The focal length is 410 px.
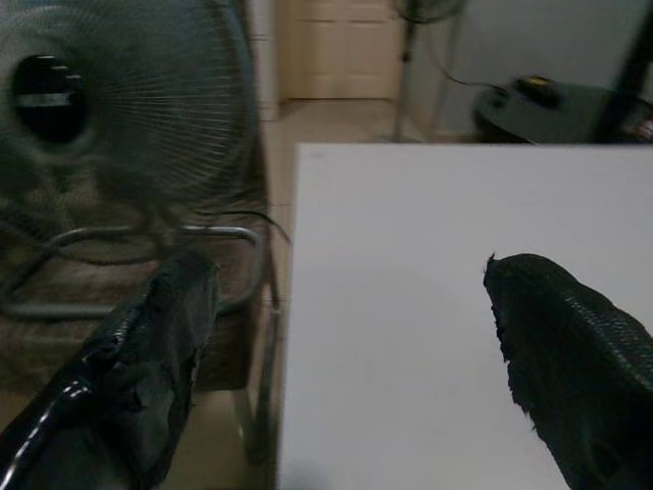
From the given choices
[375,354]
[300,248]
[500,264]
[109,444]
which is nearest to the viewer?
[109,444]

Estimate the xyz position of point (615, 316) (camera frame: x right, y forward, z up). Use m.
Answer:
(0.047, 0.068, -0.012)

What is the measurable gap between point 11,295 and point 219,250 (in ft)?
0.957

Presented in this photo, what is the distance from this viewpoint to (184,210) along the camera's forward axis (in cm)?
60.6

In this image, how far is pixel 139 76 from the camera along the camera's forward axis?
435mm

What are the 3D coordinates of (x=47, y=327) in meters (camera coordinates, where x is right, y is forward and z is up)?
(-0.371, 0.544, -0.112)

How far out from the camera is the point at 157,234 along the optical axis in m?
0.629

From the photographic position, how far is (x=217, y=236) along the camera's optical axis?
2.145 feet

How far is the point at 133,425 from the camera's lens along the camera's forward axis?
63 millimetres

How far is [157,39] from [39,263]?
42.1 centimetres

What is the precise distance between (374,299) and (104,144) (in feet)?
1.208

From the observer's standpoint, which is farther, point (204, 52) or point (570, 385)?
point (204, 52)

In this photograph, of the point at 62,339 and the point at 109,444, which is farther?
the point at 62,339

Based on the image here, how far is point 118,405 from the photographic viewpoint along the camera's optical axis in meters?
0.061

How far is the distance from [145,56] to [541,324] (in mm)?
472

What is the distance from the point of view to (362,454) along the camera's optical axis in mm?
203

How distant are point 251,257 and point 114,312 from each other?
58.8 centimetres

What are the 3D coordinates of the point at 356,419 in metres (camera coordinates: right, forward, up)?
(0.015, 0.217, -0.093)

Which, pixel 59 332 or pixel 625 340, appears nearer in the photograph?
pixel 625 340

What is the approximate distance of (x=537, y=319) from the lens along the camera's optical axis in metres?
0.077

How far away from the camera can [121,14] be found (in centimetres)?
41.0

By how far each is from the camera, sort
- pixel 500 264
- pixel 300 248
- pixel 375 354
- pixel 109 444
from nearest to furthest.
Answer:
pixel 109 444 → pixel 500 264 → pixel 375 354 → pixel 300 248

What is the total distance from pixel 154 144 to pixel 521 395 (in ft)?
1.583
